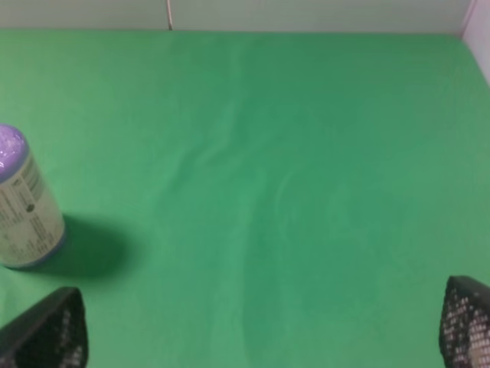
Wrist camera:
gap between jaw tips and the can at pixel [23, 203], in inches? Round it. Reply in plain English. Answer: approx 11 inches
